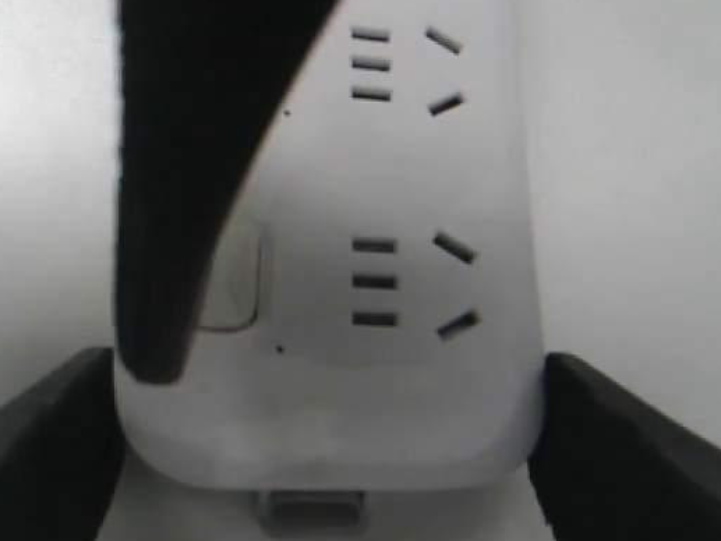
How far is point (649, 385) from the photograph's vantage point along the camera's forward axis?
0.142m

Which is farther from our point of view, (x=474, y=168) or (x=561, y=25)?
(x=561, y=25)

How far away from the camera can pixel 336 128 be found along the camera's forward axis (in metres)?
0.111

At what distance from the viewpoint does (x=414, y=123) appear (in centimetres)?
11.5

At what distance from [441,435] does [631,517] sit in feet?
0.084

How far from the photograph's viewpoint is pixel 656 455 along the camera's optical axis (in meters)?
0.087

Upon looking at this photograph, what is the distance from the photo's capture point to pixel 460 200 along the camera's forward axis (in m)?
0.112

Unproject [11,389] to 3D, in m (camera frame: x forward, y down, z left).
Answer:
(0.118, 0.021, 0.061)

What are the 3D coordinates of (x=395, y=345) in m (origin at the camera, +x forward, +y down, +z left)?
(0.101, 0.011, -0.005)

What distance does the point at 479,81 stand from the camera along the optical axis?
120mm

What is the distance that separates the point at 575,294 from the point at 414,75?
58 millimetres

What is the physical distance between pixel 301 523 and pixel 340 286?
40 mm

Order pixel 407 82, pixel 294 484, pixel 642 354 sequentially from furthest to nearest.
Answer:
pixel 642 354 → pixel 407 82 → pixel 294 484

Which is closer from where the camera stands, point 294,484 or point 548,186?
point 294,484

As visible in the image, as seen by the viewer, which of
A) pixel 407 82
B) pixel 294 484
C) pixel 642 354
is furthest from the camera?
pixel 642 354

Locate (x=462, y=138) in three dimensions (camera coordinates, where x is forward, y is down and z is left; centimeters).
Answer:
(11.5, -2.2, -1.7)

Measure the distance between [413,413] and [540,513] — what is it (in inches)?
1.80

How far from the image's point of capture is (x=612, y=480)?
9.6 cm

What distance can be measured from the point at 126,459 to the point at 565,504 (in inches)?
2.84

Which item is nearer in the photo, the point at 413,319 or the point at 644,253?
the point at 413,319

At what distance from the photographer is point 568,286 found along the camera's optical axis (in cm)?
14.5

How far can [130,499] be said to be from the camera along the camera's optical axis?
0.377 feet
